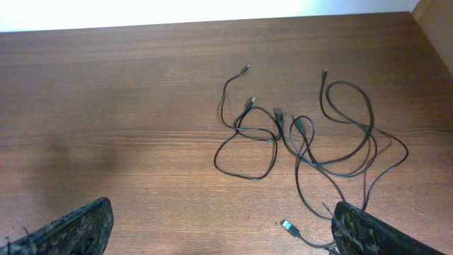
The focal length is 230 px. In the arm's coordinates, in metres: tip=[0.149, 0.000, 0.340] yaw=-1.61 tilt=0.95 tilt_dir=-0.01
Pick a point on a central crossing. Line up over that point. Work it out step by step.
Central crossing: at (306, 151)
Spot straight below the gripper: (233, 247)
Gap right in the picture ≈ 0.155 m
Gap up in the picture ≈ 0.180 m
Picture right, in the arm's axes = (cos(yaw), sin(yaw)) = (cos(-1.61), sin(-1.61)) = (-0.039, -0.999)
Picture up, in the arm's axes = (-sin(yaw), cos(yaw)) = (0.999, -0.039)
Move = gap right × picture right + gap up × picture up = 0.155 × (-0.039, -0.999) + 0.180 × (0.999, -0.039) = (0.174, -0.162) m
New position = tip + move = (0.149, 0.000) + (0.174, -0.162) = (0.323, -0.162) m
Distance to move = √(0.174² + (-0.162)²) = 0.238 m
Lined up before the move (within 0.02 m)? 0.238 ≥ 0.02, so no
